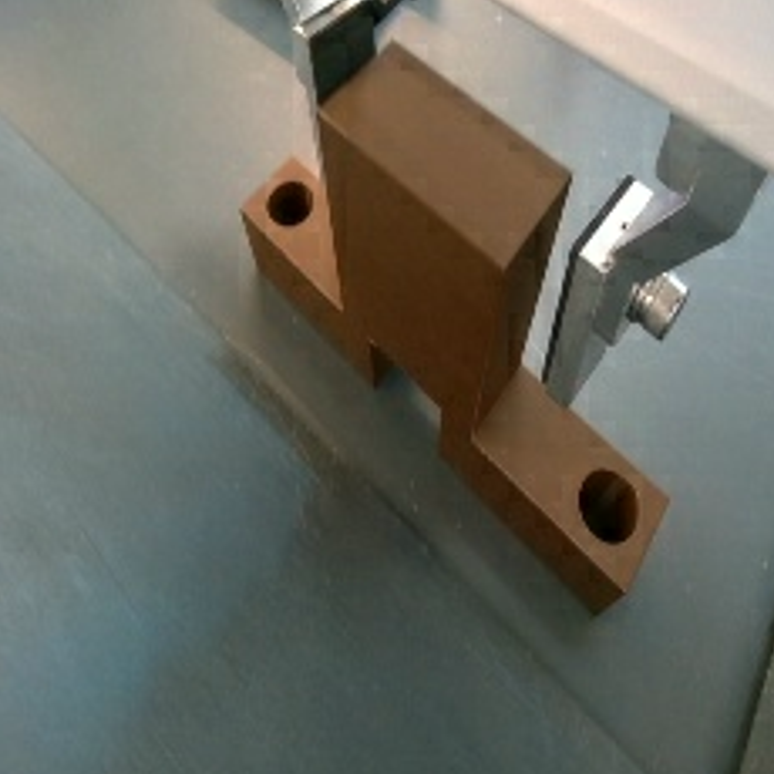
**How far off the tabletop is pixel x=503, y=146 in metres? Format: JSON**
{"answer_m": 0.099}

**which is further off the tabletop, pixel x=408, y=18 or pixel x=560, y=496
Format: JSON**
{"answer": "pixel x=560, y=496"}

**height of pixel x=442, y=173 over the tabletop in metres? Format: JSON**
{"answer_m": 0.099}

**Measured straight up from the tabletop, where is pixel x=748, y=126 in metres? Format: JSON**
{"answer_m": 0.148}

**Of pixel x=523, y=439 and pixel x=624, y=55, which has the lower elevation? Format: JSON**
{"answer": "pixel x=523, y=439"}

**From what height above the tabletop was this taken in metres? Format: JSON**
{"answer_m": 0.191}

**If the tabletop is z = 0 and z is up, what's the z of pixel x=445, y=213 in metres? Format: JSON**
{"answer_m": 0.098}

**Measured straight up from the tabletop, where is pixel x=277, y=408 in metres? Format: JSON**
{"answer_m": 0.000}

